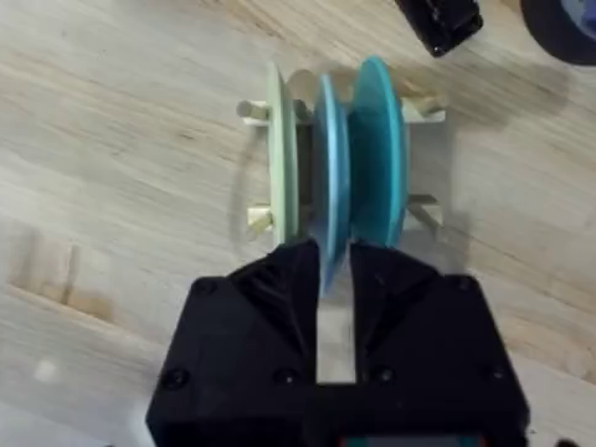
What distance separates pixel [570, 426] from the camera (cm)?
31.5
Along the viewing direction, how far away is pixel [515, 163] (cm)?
28.9
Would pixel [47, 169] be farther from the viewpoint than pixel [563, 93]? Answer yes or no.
Yes
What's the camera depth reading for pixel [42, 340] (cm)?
34.8
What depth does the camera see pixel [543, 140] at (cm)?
28.5
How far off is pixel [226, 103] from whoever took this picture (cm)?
30.4
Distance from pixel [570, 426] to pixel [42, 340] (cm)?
38.8
